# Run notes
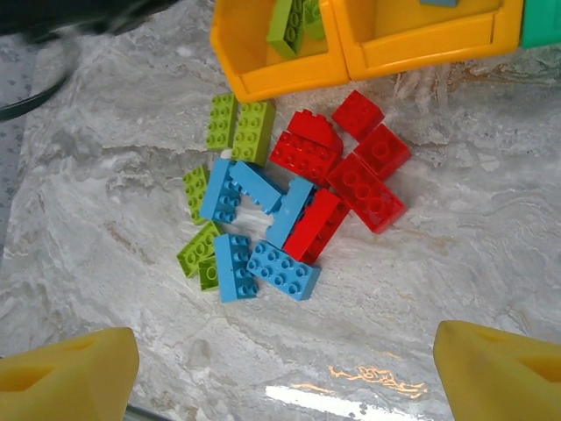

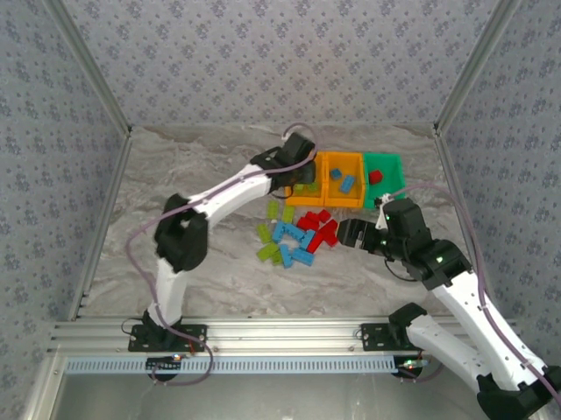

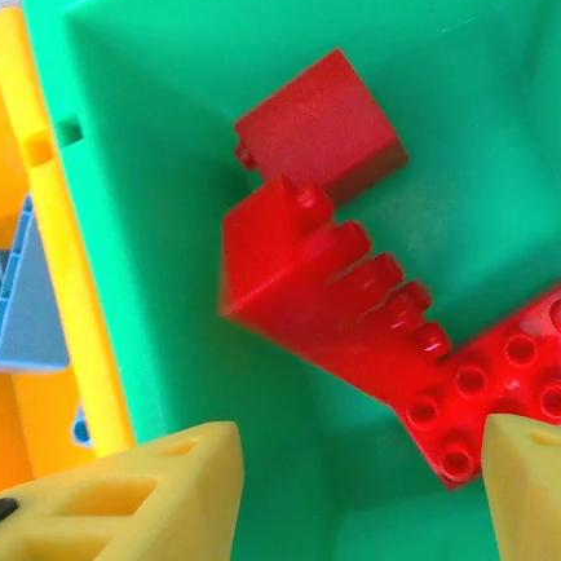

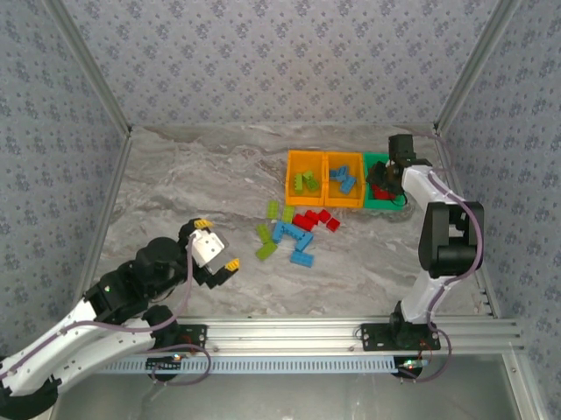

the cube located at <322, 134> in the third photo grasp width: 4 centimeters.
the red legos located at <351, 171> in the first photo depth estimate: 28 centimeters.
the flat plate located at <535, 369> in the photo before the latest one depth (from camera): 14 centimeters.
